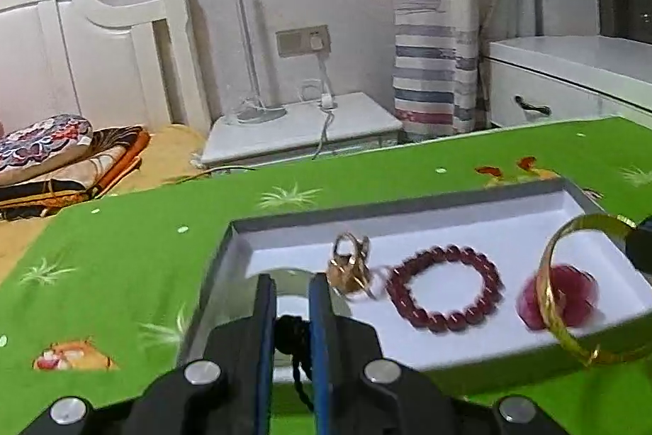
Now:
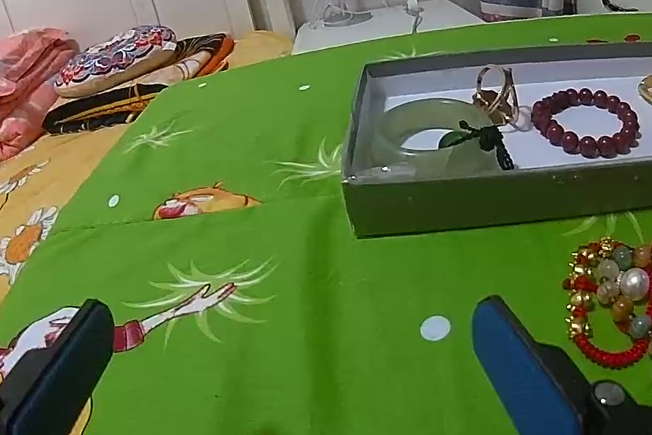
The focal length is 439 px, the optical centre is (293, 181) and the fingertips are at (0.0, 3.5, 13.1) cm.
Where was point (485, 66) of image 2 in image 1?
[342, 230]
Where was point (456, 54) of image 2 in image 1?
[320, 209]
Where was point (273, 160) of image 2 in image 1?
[136, 320]
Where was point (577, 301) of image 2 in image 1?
out of view
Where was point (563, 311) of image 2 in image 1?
out of view
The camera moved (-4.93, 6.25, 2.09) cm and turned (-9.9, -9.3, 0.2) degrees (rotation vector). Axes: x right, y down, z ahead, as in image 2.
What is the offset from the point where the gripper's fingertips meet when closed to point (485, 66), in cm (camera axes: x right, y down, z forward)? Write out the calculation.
Same point in image 1: (342, 230)
Lens distortion: too large to triangulate
Depth by eye ≈ 31.3 cm
Right of the camera ≈ 15.1 cm
Down from the camera ≈ -9.0 cm
Offset = (right, down, depth) - fingertips = (15.1, -9.0, 31.3) - (0.0, 3.5, 13.1) = (15.1, -12.5, 18.2) cm
Is that point where the fingertips would close? no
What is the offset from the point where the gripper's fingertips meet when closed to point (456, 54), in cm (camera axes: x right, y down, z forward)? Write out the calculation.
Same point in image 1: (320, 209)
Lens distortion: too large to triangulate
Depth by eye ≈ 31.7 cm
Right of the camera ≈ 12.7 cm
Down from the camera ≈ -9.9 cm
Offset = (right, down, depth) - fingertips = (12.7, -9.9, 31.7) - (0.0, 3.5, 13.1) = (12.7, -13.4, 18.6) cm
Is that point where the fingertips would close? no
